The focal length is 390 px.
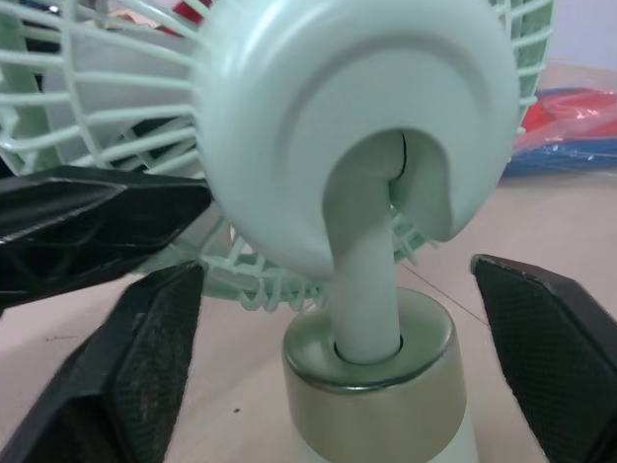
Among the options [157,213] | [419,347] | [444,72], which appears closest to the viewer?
[444,72]

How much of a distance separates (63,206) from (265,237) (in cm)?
3.8

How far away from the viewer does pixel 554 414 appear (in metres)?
0.07

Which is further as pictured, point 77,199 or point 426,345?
point 426,345

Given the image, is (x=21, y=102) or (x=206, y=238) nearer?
(x=21, y=102)

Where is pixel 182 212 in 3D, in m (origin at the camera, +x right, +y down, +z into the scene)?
(-0.027, -0.004, 0.081)

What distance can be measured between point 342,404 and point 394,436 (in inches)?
0.66

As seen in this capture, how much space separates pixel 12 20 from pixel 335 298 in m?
0.09

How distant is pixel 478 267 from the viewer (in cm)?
9.3

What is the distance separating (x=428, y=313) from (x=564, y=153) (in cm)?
25.4

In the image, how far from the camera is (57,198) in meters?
0.07

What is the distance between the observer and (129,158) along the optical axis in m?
0.08

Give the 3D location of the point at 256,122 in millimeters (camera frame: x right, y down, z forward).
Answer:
(-7, -15, 55)

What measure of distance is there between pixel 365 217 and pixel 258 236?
28mm

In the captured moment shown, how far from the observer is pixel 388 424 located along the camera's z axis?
10.3cm

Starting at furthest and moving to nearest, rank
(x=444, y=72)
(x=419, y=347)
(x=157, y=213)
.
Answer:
(x=419, y=347)
(x=157, y=213)
(x=444, y=72)

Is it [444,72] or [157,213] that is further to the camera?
[157,213]

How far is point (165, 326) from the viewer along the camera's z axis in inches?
2.73

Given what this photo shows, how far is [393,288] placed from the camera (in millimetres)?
102

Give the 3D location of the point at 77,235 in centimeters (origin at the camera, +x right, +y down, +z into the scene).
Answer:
(-4.2, 0.1, 7.0)

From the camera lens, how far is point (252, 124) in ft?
0.18

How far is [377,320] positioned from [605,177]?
0.31 meters

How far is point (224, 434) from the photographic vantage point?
20.8 cm
